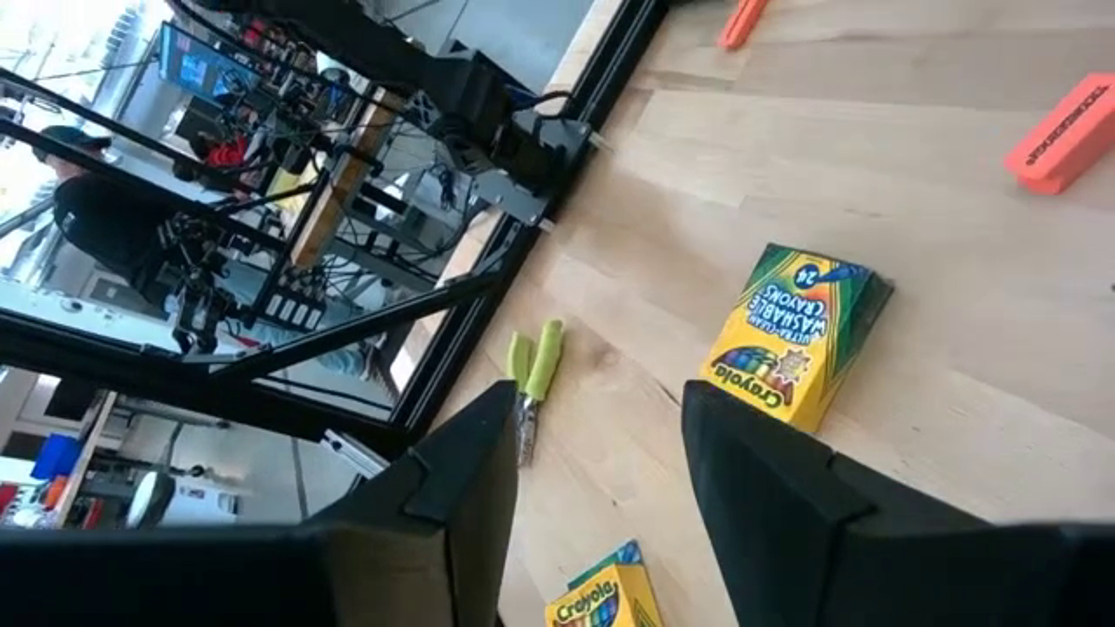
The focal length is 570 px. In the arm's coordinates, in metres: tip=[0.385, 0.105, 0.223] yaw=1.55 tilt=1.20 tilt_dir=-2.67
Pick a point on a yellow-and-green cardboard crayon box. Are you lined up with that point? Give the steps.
Yellow-and-green cardboard crayon box: pixel (610, 601)
Spot straight below the gripper: (1017, 564)
Gap right in the picture ~ -0.210 m
Gap up in the picture ~ 0.004 m
Picture right, in the arm's axes = (cos(yaw), sin(yaw)) = (cos(1.55), sin(1.55)) = (0.021, 1.000)
Picture up, in the arm's axes = (-sin(yaw), cos(yaw)) = (-1.000, 0.021)
Move = gap right * picture right + gap up * picture up = -0.210 * (0.021, 1.000) + 0.004 * (-1.000, 0.021) = (-0.008, -0.210) m
New position = tip + move = (0.385, 0.105) + (-0.008, -0.210) = (0.377, -0.105) m
Length of the move = sqrt((-0.008)**2 + (-0.210)**2) = 0.210 m
Lined up (within 0.02 m)? 0.210 >= 0.02, so no
